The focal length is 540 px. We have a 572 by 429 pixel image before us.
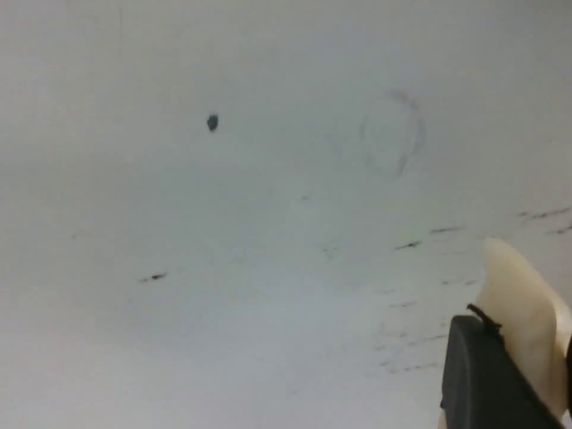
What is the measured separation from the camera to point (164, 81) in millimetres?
145

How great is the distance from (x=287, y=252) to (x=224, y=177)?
29 millimetres

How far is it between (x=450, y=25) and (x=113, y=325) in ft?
0.42

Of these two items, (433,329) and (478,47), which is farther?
(433,329)

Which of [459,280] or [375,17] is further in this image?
[459,280]

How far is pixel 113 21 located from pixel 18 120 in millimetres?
35

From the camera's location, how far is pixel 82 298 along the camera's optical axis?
0.518 feet

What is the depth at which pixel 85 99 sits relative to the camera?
0.14 metres

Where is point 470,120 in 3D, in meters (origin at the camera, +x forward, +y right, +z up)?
(0.159, 0.055, 0.028)

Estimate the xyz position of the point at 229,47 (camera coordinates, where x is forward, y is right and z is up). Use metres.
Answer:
(0.145, -0.015, 0.044)

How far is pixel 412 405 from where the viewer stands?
18.0cm

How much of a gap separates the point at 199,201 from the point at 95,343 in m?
0.05

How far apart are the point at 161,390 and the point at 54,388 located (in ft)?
0.10

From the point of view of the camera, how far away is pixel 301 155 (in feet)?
0.51

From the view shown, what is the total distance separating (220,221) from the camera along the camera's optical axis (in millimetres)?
157

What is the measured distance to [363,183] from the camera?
16.0 cm

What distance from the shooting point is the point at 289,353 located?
0.17m

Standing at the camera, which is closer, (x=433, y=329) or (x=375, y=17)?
(x=375, y=17)

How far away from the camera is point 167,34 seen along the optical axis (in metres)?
0.14

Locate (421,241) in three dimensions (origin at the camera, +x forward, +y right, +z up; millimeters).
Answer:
(167, 43, -9)

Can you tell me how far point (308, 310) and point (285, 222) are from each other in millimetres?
29
